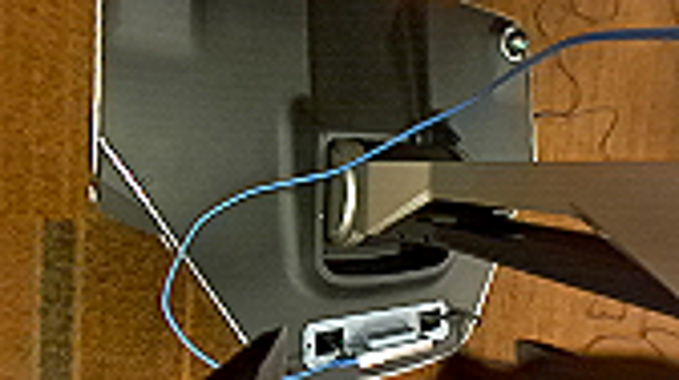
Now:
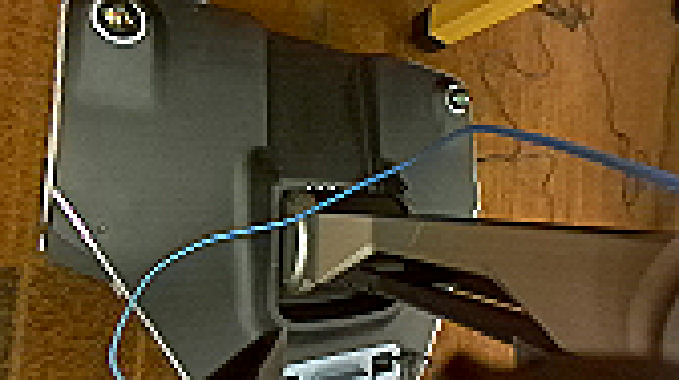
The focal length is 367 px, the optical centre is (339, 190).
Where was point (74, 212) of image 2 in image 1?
[123, 163]
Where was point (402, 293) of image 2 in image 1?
[462, 242]
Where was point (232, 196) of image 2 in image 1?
[276, 147]
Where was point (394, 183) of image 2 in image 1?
[445, 134]
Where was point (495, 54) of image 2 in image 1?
[552, 0]
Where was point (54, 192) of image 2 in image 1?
[102, 142]
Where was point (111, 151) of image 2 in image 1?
[154, 100]
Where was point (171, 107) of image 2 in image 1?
[212, 53]
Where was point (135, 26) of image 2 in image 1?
out of view
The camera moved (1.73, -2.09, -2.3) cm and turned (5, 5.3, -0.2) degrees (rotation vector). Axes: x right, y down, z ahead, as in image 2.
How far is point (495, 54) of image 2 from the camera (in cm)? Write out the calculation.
Same point in image 1: (552, 0)
Lens distortion: small
Without the rotation = (552, 0) rotated by (-5, -5.3, 0.2) degrees = (502, 47)
Parallax in x = 502 − 495 = 7 px, too small to triangulate
Depth by eye ≈ 121.4 cm
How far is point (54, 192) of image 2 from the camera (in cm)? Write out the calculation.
Same point in image 1: (102, 142)
Lens distortion: small
Without the rotation = (102, 142) rotated by (-5, -5.3, 0.2) degrees = (53, 171)
Parallax in y = 171 − 192 = -21 px
Pixels from centre = 171 − 190 = -19 px
Depth = (focal length × move down − pixels from centre × move ahead) / parallax = (367 × (-2.09) − (-19) × (-2.3)) / (-21) = (-767.03 − 43.7) / (-21) = -810.73 / (-21) = 38.6 cm
